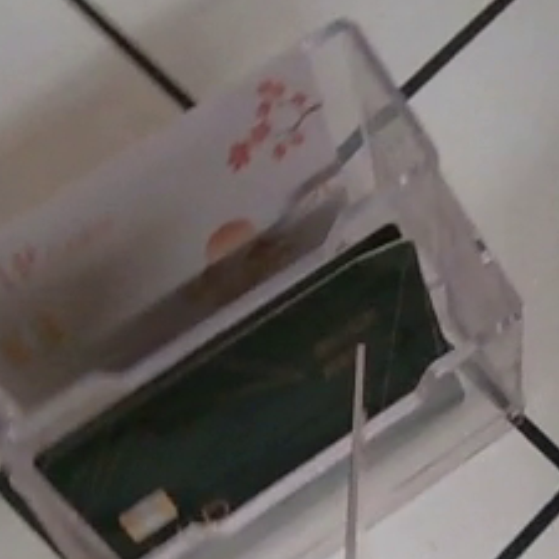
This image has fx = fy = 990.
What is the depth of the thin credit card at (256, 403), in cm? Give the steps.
Real size: about 8.5 cm
Endpoints: (83, 518), (427, 290)
Size in pixels = sqrt((427 - 83)^2 + (518 - 290)^2) = 413 px
Distance from the camera = focal length * real size / size in pixels = 990 * 8.5 / 413 = 20.4 cm
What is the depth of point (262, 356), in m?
0.197
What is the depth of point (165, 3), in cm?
25.6
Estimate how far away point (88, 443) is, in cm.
18.9
